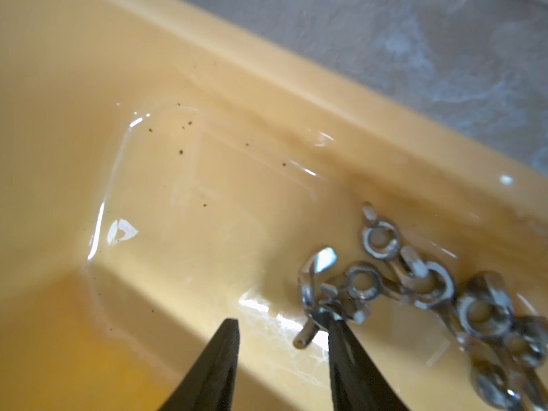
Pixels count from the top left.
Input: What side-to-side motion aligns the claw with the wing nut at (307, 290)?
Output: right by 1.0 centimetres
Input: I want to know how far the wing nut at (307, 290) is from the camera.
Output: 10.6 centimetres
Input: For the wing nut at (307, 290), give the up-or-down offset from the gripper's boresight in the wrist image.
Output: up by 0.7 centimetres
